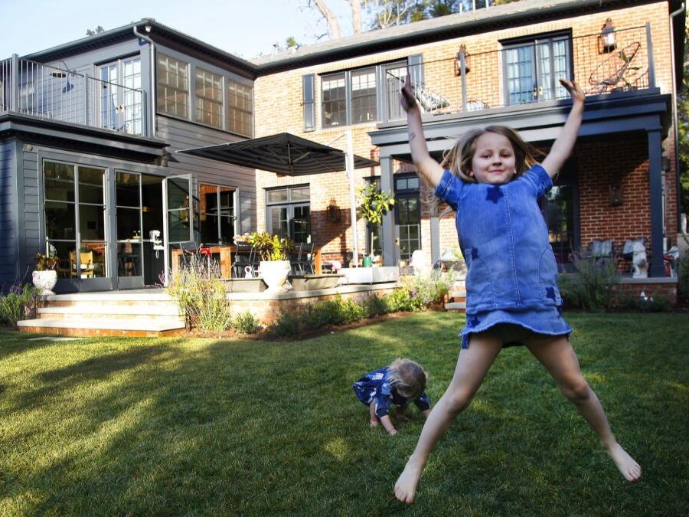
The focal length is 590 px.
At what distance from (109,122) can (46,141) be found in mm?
2503

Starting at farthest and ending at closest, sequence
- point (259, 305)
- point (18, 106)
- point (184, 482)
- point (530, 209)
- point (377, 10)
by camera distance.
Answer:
point (377, 10) → point (18, 106) → point (259, 305) → point (184, 482) → point (530, 209)

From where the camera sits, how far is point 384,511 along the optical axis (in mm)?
2357

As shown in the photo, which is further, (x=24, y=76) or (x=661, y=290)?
(x=24, y=76)

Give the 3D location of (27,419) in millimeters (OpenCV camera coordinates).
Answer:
(-2046, 1040, 3857)

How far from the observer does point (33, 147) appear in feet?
34.7

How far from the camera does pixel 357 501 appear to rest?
2.45m

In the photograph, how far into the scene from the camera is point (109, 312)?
367 inches

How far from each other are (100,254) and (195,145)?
3.40m

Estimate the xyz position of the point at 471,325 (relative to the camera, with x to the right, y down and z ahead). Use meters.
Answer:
(0.46, 0.24, 2.13)

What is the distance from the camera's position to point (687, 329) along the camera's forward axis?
6.72 metres

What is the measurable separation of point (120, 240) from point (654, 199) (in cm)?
990

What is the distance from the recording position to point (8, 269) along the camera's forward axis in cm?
1047

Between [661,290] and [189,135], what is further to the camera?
[189,135]

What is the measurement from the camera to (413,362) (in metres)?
3.58

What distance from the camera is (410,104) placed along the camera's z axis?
7.48 feet

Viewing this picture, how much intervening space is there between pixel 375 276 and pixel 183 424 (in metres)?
7.04

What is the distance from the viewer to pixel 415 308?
10158mm

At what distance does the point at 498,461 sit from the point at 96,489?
6.11ft

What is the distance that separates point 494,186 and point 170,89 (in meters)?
12.3

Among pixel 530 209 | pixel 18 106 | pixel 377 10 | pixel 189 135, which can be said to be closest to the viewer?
pixel 530 209

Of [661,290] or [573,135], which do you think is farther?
[661,290]

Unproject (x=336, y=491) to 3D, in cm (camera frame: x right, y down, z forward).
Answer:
(-3, 101, 256)
